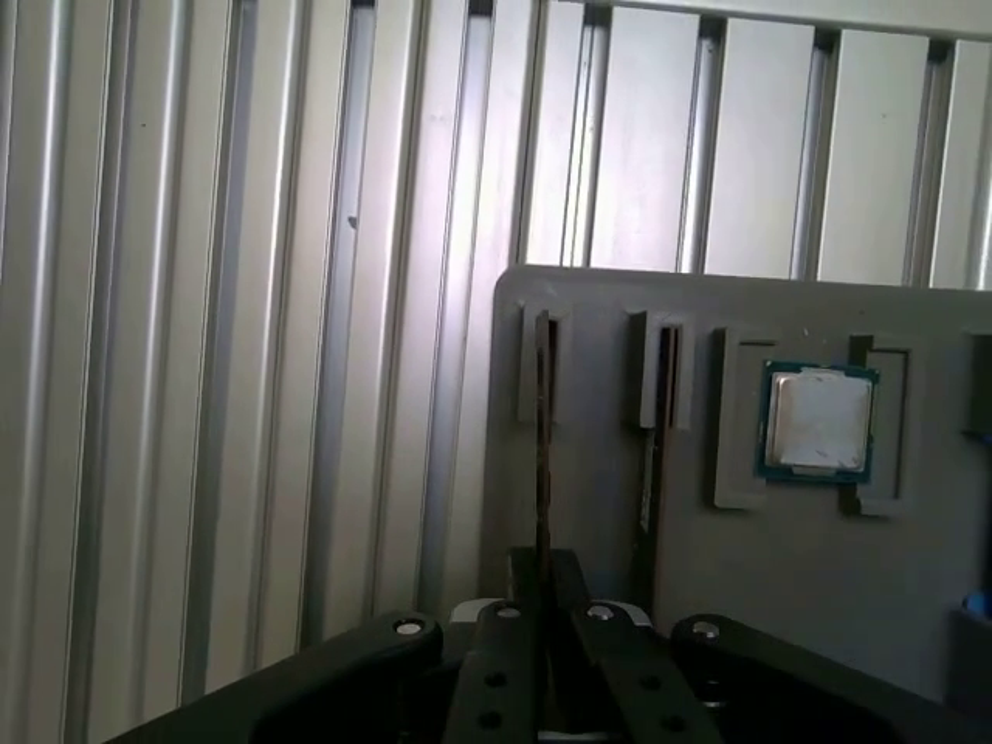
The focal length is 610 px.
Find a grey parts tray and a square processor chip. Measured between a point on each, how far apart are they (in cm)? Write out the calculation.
Grey parts tray: at (856, 572), depth ≈ 20.4 cm
Square processor chip: at (814, 434), depth ≈ 19.0 cm
Difference across the image ≈ 5.2 cm
Depth difference = 20.4 - 19.0 = 1.4 cm
Distance = √(difference across the image² + depth difference²) = √(5.2² + 1.4²) = 5.4 cm
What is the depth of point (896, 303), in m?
0.201
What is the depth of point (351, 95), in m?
0.206
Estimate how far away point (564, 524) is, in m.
0.202
